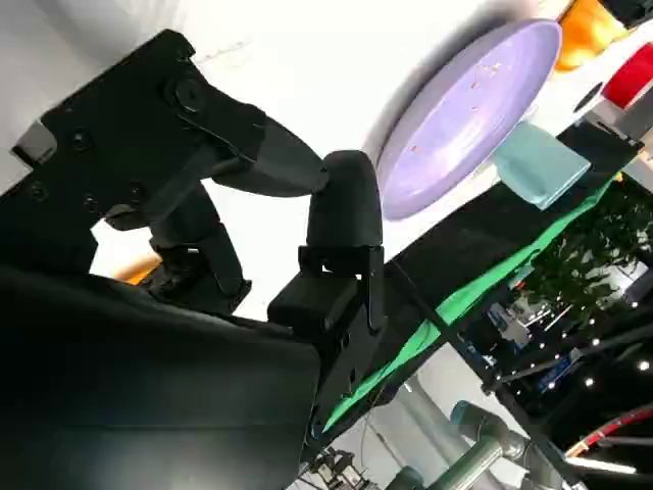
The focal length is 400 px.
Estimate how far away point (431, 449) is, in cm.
160.6
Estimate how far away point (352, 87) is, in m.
0.225
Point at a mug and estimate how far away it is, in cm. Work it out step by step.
Position in the image: (540, 167)
Edge pixels: (514, 191), (558, 140)
Size in pixels = sqrt((558 - 514)**2 + (191 - 140)**2) = 67 px
Actual size ~ 8.0 cm
Depth = focal length * actual size / size in pixels = 400 * 8.0 / 67 = 47.8 cm
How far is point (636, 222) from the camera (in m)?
3.679
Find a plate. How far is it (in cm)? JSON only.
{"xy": [469, 112], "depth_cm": 35.8}
